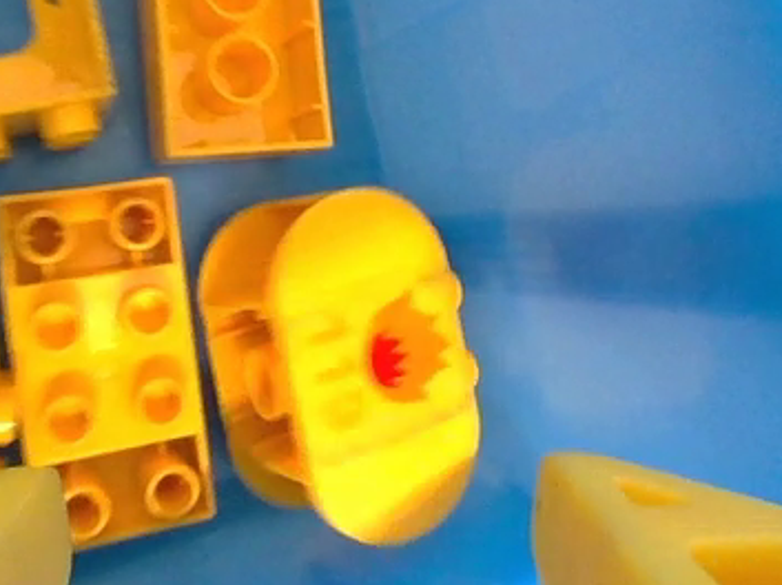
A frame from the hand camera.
Working leftmost-first in the camera view, which should be grasped before the other, the small two-stud brick at pixel 227,25 or the orange legos?
The orange legos
If you stood in front of the camera looking at it, would the orange legos be on your right?
Yes
